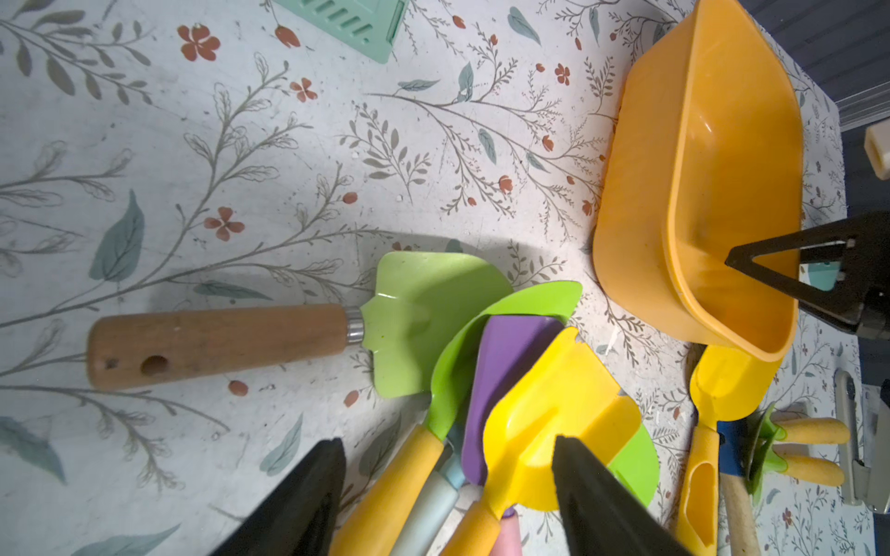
If I put my fingers on the left side of the wooden handle, from the camera's view, are they between the wooden handle and the yellow shovel?
A. no
B. yes
A. no
If someone wants to set a spoon beside the yellow shovel on the same side as the gripper, which side, left or right, in the camera's view should they use?
A. left
B. right
A. left
Sideways bump of the wooden handle with the gripper: leading edge is right or left, camera view?
A. left
B. right
A. left
